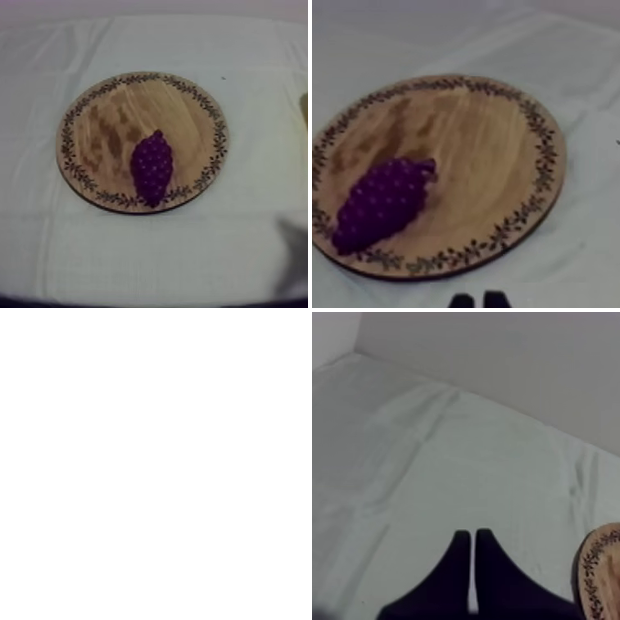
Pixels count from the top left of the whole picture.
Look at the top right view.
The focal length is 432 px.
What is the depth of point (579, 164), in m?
0.460
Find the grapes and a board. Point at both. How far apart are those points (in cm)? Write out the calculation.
Grapes: pixel (380, 201), depth ≈ 38.3 cm
Board: pixel (466, 132), depth ≈ 49.6 cm
Offset across the image ≈ 10.8 cm
Depth offset = 49.6 - 38.3 = 11.3 cm
Straight-line distance = sqrt(offset across the image^2 + depth offset^2) = sqrt(10.8^2 + 11.3^2) = 15.6 cm
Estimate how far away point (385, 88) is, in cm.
55.7
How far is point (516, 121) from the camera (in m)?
0.494
